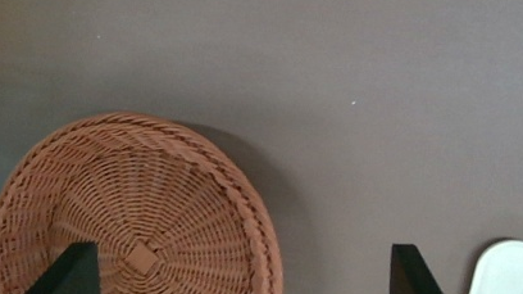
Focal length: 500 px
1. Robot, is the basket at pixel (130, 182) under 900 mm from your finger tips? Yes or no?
yes
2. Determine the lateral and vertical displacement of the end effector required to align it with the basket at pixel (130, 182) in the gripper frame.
left: 139 mm; down: 92 mm
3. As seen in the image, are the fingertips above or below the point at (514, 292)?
above
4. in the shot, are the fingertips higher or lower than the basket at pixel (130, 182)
lower
